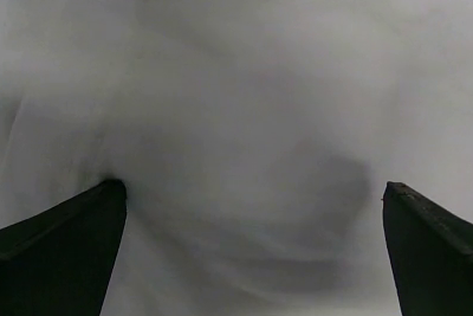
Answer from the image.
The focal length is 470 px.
how much further does the gripper need to advance to be level with the off-white cloth near <259, 37>
Round it. Spell it out.
Answer: Three centimetres.
